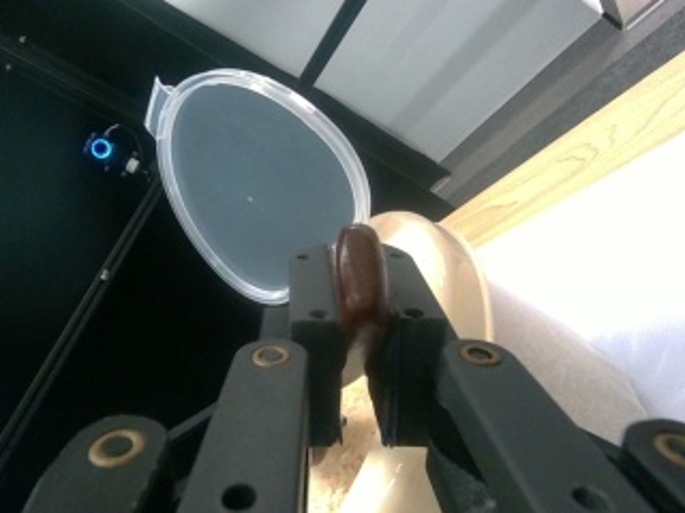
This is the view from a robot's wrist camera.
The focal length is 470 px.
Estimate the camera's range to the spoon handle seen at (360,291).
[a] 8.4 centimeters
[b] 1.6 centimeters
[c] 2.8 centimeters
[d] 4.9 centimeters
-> [a]
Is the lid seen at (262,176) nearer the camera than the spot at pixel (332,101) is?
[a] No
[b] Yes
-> [b]
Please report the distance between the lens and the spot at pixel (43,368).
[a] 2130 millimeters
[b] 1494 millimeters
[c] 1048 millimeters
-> [c]
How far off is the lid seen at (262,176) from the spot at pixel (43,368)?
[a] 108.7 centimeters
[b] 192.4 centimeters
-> [a]
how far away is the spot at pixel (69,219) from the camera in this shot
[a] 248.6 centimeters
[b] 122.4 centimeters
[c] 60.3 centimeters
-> [b]
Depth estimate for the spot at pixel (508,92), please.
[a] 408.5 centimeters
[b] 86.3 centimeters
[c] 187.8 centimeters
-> [c]
